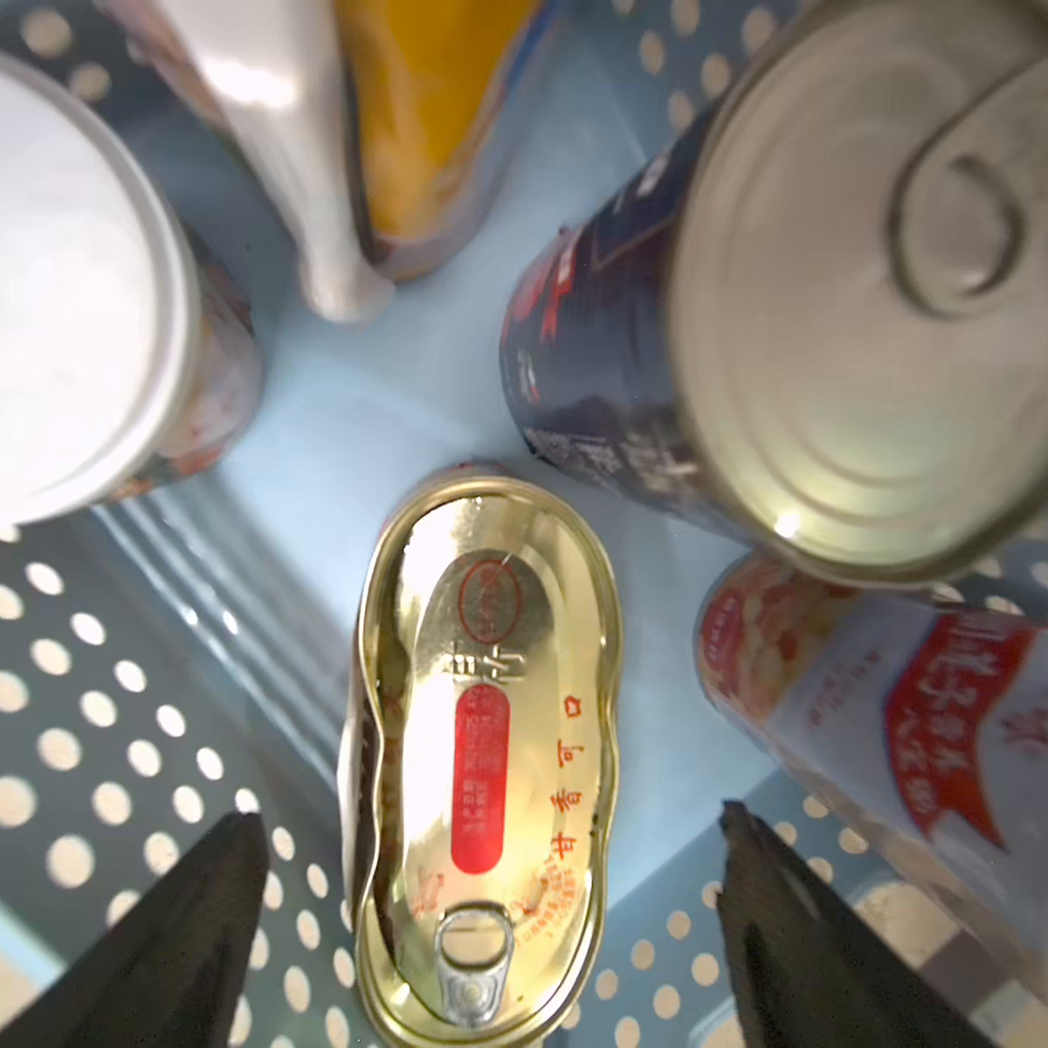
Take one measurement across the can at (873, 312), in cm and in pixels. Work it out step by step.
Actual size ≈ 7.6 cm
Edge pixels: (698, 120), (1046, 502)
Apparent size = √((1046 − 698)² + (502 − 120)²) = 517 px
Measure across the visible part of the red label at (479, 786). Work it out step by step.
Actual size ≈ 4.6 cm
Edge pixels: (476, 873), (483, 684)
Apparent size = √((483 − 476)² + (873 − 684)²) = 189 px
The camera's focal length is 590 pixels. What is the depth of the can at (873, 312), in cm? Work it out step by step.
Depth = focal length × actual size ÷ apparent size = 590 × 7.6 ÷ 517 = 8.7 cm
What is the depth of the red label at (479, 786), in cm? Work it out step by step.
Depth = focal length × actual size ÷ apparent size = 590 × 4.6 ÷ 189 = 14.4 cm
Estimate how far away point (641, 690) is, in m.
0.206
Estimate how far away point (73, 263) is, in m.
0.090
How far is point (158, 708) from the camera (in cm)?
15.2
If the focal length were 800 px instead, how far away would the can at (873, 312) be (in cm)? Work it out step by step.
Depth = focal length × actual size ÷ apparent size = 800 × 7.6 ÷ 517 = 11.8 cm
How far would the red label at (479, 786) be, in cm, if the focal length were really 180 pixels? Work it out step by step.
Depth = focal length × actual size ÷ apparent size = 180 × 4.6 ÷ 189 = 4.4 cm
